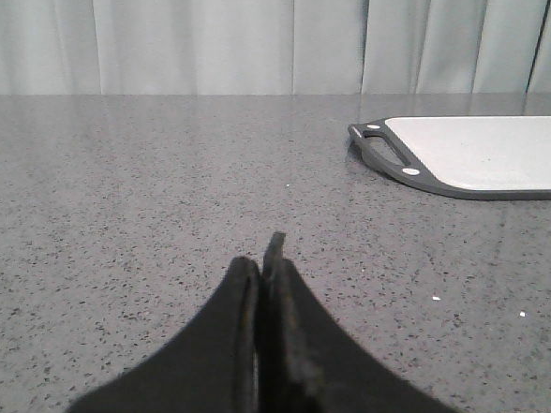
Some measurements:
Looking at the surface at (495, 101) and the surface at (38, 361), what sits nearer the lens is the surface at (38, 361).
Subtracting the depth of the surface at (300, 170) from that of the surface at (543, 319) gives -19.5cm.
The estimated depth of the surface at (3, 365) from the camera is 21.4cm.
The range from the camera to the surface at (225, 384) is 6.3cm.
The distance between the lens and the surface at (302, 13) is 70.8cm.
